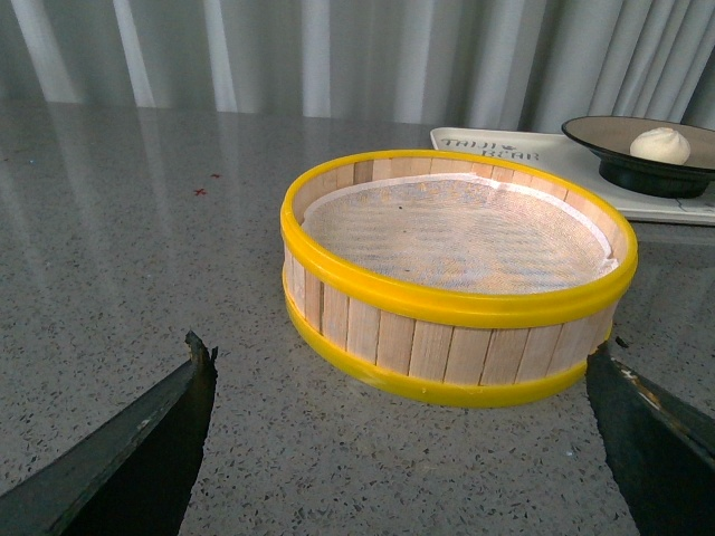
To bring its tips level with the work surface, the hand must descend 0.107m.
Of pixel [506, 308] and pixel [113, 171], pixel [113, 171] is lower.
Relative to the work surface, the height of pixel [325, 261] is 0.064m.
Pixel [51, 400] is 0.000m above the work surface.
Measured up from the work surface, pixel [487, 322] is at 0.056m.
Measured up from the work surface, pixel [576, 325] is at 0.048m.
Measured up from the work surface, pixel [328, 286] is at 0.052m.
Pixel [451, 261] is 0.028m above the work surface.
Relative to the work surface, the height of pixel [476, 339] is 0.046m.
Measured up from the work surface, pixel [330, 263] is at 0.064m.
